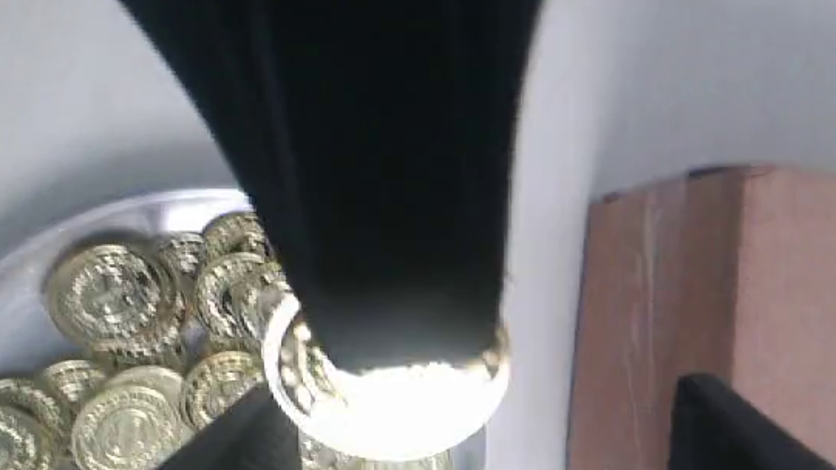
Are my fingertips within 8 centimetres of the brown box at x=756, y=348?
Nope
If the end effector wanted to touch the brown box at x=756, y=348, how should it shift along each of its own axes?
Right by 8.6 centimetres, down by 4.7 centimetres, forward by 10.6 centimetres
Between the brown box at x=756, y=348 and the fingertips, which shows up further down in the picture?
The fingertips
